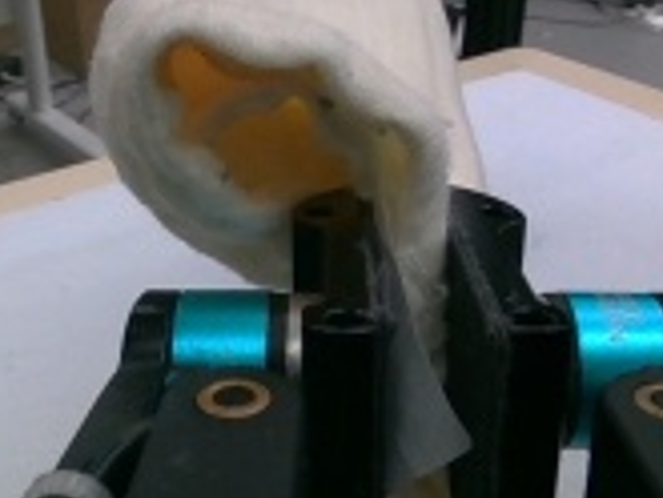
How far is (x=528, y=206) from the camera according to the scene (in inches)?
20.20

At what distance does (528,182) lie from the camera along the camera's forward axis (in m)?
0.541

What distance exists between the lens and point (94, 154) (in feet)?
6.183

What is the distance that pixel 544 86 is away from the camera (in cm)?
68.9

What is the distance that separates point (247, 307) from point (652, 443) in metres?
0.039

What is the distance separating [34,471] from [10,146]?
6.290 feet

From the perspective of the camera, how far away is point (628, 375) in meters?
0.074

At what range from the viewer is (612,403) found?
0.071m

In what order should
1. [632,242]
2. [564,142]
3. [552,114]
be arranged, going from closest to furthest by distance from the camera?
[632,242] < [564,142] < [552,114]

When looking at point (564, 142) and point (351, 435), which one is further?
point (564, 142)

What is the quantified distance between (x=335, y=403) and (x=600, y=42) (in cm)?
301.7

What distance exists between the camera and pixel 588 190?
1.756ft

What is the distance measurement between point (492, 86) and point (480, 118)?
7.2cm

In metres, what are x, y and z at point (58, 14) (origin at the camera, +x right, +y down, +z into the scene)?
(-0.771, -0.664, 2.422)

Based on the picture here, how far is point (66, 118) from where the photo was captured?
2035mm

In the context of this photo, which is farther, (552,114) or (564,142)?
(552,114)

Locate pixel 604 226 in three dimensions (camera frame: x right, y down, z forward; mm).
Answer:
(154, -13, 497)
